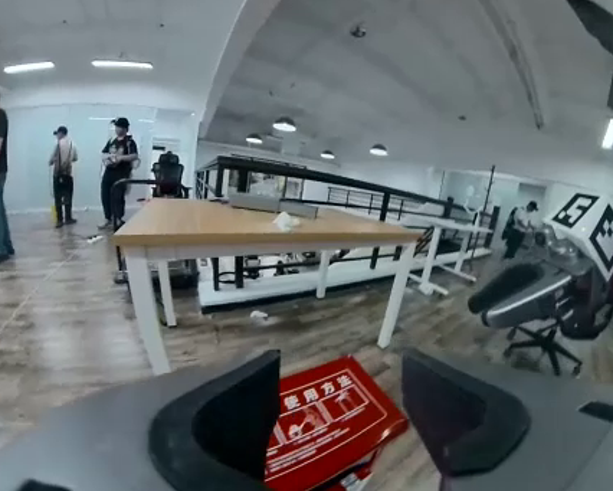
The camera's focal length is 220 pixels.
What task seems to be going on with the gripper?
Gripping or moving a red box

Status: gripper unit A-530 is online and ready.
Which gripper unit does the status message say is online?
The status message says gripper unit A-530 is online.

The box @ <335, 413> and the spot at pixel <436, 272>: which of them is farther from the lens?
The spot at pixel <436, 272>

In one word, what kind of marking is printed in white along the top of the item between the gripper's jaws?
Writing

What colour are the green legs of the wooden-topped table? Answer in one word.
White

